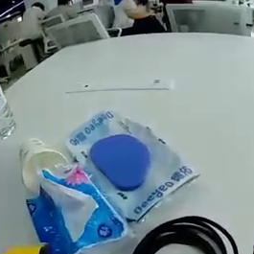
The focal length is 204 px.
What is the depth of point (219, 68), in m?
0.525
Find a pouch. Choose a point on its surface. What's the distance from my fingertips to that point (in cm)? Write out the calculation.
Where the fingertips would meet: pixel (163, 240), depth ≈ 12.8 cm
Pouch: pixel (129, 163), depth ≈ 28.9 cm
Ahead = object depth - fingertip depth = 28.9 - 12.8 = 16.1 cm
Right of the fingertips ≈ -3.7 cm
Down from the fingertips ≈ -4.8 cm
Distance = √(ahead² + right² + down²) = √(16.1² + (-3.7)² + (-4.8)²) = 17.2 cm
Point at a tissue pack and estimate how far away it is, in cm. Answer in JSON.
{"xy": [76, 217], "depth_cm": 18.7}
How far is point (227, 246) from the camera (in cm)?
20.8
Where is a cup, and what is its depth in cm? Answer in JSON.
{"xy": [39, 161], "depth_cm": 26.0}
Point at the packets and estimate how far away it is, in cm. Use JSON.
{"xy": [137, 201], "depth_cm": 24.7}
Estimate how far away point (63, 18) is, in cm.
210.0
